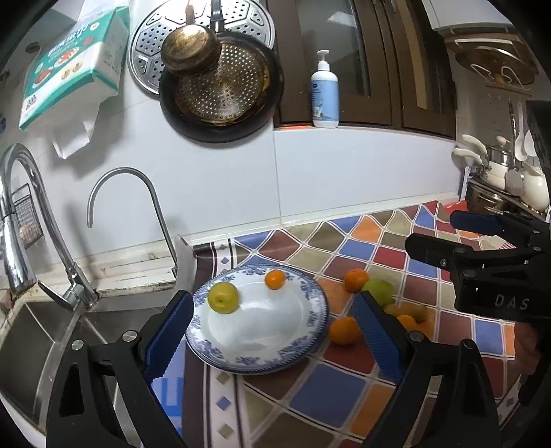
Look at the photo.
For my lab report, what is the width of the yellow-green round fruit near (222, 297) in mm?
45
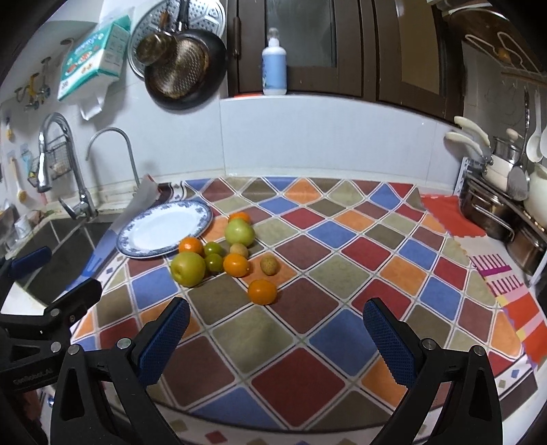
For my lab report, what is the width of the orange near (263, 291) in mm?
35
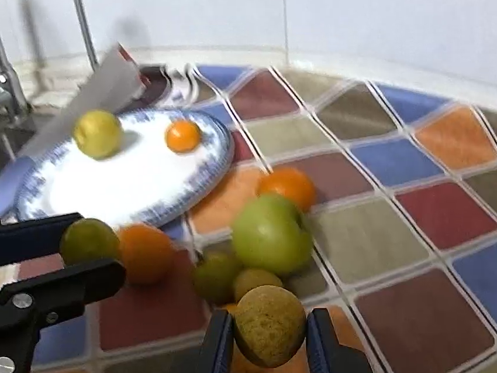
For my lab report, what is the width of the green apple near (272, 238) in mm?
44
